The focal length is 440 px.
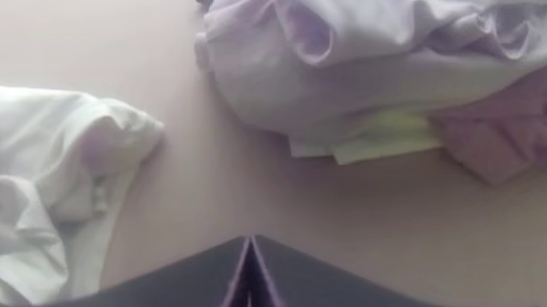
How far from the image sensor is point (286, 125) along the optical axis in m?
0.271

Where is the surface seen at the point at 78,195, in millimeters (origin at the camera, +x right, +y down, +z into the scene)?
(-136, 30, 287)

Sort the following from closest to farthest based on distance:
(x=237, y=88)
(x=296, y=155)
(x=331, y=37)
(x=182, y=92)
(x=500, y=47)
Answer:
(x=331, y=37), (x=500, y=47), (x=237, y=88), (x=296, y=155), (x=182, y=92)

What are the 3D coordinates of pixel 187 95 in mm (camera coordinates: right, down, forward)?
(-65, -44, 330)

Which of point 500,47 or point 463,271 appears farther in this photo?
point 463,271

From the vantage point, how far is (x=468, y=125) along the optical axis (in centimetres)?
26.9

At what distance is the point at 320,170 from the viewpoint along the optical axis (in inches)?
11.82

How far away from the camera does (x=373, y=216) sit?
0.284m

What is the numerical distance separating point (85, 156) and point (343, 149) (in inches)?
6.82

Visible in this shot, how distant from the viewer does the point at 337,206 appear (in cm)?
28.8

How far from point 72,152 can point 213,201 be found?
99mm

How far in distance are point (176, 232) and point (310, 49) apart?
14.7 cm

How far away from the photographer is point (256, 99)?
10.25 inches

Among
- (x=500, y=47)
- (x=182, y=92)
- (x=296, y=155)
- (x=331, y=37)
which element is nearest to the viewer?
(x=331, y=37)

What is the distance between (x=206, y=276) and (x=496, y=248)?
0.857 feet

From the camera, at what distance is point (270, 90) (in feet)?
0.837

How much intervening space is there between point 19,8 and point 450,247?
453mm

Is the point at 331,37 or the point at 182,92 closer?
the point at 331,37

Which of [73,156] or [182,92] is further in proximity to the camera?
[182,92]

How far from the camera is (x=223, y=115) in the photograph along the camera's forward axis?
321 millimetres

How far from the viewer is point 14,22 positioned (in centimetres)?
37.8

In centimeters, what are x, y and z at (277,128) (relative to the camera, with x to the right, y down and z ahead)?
(0.2, -1.6, 27.8)

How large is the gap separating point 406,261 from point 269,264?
0.702ft
